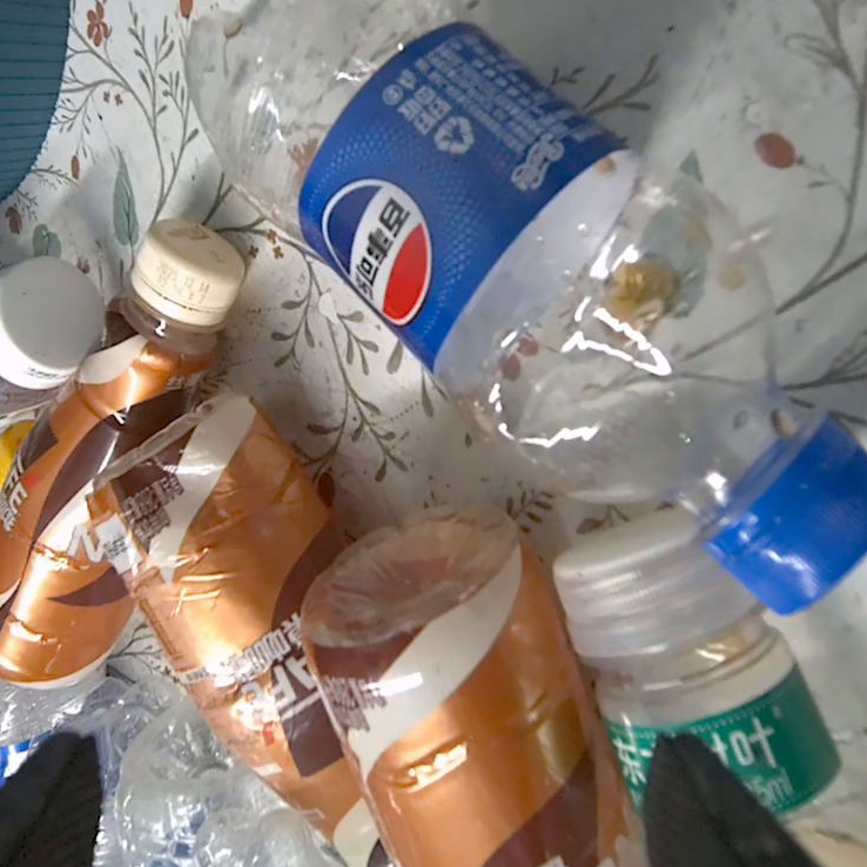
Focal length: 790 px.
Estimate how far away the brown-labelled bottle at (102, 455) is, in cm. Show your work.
Actual span: about 16.5 cm
Endpoints: (16, 682), (192, 222)
Apparent span = sqrt((192 - 16)^2 + (682 - 222)^2) = 493 px
Depth = focal length * actual span / apparent span = 790 * 16.5 / 493 = 26.4 cm
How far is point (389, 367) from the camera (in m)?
0.228
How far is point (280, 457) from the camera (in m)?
0.223
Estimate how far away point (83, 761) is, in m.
0.093
